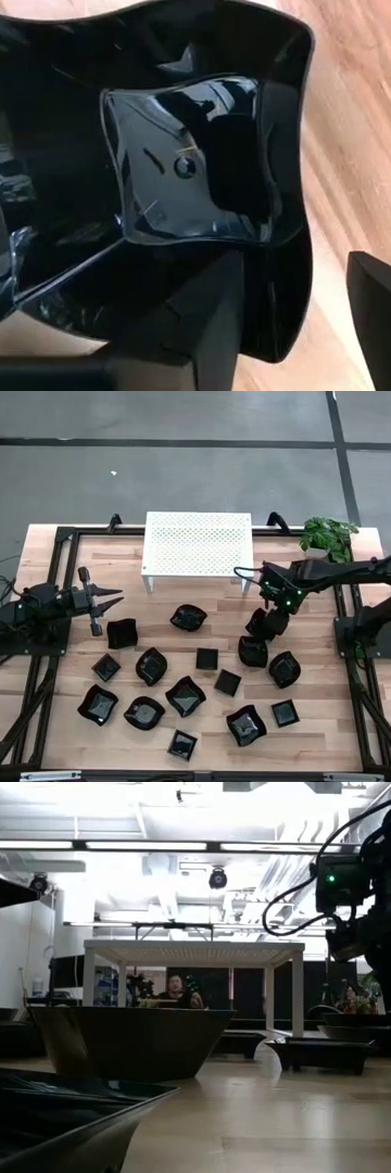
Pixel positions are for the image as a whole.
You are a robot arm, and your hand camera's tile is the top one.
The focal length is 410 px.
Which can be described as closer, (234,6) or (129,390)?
(129,390)

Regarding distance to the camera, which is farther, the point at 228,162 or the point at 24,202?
the point at 24,202

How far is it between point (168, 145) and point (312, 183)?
4.8 cm

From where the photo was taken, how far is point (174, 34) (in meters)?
0.124

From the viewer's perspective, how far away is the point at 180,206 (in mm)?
139

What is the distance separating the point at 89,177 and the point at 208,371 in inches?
3.72

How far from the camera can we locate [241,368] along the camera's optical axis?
6.22 inches

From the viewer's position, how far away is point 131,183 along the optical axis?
0.142 metres

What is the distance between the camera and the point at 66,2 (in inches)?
5.50

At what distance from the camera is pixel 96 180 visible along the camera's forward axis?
5.71 inches

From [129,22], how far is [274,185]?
6.6 cm

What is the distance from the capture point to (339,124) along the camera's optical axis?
119 mm

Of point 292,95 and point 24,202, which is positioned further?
point 24,202

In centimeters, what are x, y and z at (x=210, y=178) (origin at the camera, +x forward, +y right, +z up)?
(13.3, 0.5, 0.6)

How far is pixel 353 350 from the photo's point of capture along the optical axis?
14.0 centimetres

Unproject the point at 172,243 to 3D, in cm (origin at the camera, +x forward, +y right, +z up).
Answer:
(14.3, -0.7, -1.7)

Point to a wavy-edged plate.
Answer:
[154, 160]

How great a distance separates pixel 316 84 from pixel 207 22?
1.46 inches
